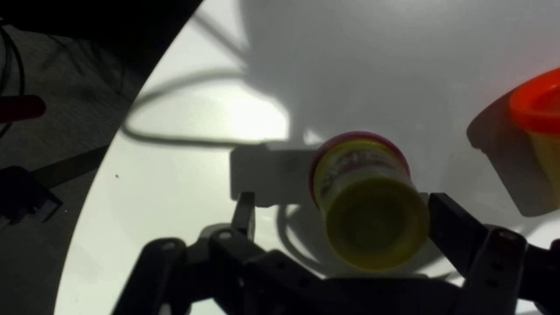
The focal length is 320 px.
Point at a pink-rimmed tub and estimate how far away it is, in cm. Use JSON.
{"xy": [373, 218], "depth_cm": 12.1}
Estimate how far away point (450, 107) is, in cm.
15.8
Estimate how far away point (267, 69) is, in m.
0.16
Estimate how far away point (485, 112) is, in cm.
15.8
